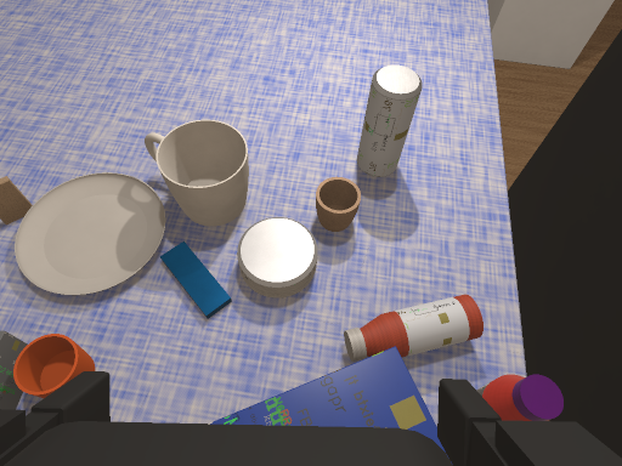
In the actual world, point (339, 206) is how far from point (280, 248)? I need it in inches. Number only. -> 4.2
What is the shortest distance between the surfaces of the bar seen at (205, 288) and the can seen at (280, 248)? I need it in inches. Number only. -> 0.9
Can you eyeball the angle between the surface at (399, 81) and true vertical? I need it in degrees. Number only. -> 90
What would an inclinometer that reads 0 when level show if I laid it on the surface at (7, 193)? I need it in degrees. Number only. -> 90
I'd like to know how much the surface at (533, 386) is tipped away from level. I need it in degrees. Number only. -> 0
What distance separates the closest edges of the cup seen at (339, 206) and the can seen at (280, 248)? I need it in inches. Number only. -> 0.9
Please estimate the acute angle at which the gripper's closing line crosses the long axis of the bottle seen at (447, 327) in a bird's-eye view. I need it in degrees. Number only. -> 16
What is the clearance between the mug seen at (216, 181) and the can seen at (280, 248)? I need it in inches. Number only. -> 1.3
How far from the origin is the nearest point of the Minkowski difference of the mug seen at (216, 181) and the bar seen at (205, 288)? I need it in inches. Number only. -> 1.1
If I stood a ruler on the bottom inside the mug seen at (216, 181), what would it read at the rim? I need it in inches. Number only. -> 3.1
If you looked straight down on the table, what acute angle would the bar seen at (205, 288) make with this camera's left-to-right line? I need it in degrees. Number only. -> 49
